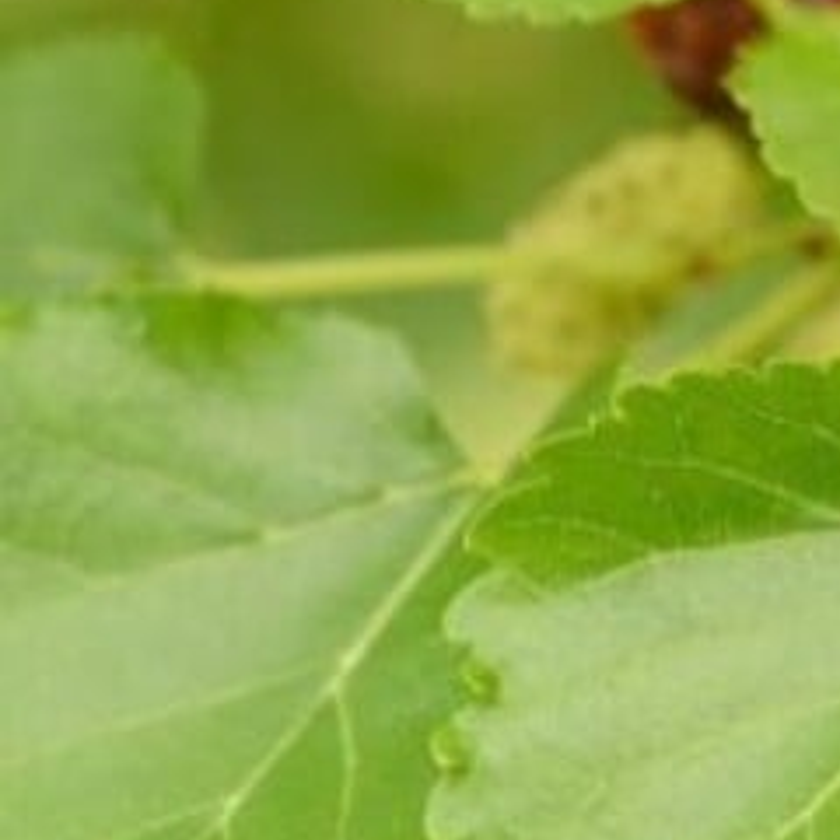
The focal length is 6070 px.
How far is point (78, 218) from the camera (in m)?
0.407
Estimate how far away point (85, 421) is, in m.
0.358
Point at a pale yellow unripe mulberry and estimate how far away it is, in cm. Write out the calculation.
Location: (621, 250)
Opposite edges: (495, 351), (747, 148)
Span in the image = √((747 - 495)² + (351 - 148)²) = 324 px
Real span ≈ 2.0 cm
Distance = focal length · real span / span in the image = 6070 · 2.0 / 324 = 37.5 cm
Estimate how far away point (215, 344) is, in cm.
36.7
